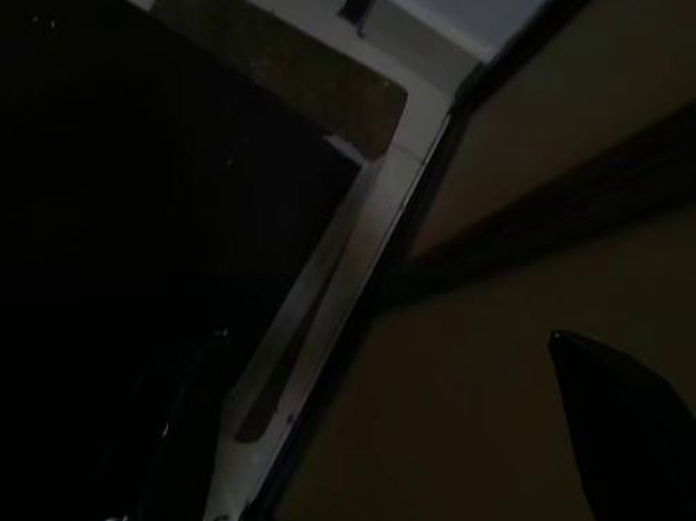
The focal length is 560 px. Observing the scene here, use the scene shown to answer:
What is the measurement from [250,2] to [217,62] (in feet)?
0.388

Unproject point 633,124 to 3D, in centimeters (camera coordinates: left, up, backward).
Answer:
(-19.8, 9.4, -39.1)

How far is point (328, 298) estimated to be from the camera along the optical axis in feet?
2.586

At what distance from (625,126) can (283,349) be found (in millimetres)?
501

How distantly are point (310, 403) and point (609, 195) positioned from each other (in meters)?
0.483

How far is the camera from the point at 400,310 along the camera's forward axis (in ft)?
2.114

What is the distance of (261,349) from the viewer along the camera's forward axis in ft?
2.438

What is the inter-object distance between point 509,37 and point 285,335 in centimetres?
51.1

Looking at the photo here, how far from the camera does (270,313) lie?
2.486 ft

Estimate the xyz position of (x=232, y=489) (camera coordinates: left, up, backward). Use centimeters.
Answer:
(14.4, -28.6, -69.0)

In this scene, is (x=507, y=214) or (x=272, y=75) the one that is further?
(x=272, y=75)

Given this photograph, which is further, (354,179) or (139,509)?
(354,179)

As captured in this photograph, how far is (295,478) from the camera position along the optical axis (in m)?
0.651

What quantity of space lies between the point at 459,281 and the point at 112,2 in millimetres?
630

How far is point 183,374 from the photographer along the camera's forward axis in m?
0.087

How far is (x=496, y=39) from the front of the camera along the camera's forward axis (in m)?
0.791

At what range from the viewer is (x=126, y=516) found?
2.57 inches

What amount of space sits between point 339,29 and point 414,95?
156 mm

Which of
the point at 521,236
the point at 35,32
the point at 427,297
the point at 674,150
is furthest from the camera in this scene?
the point at 35,32

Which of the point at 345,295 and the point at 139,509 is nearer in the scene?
the point at 139,509

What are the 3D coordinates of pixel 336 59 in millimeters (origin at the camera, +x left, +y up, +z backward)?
(17, 311, -873)

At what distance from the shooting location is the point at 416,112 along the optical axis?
89.7 centimetres

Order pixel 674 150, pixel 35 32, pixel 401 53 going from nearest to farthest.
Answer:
pixel 674 150
pixel 35 32
pixel 401 53
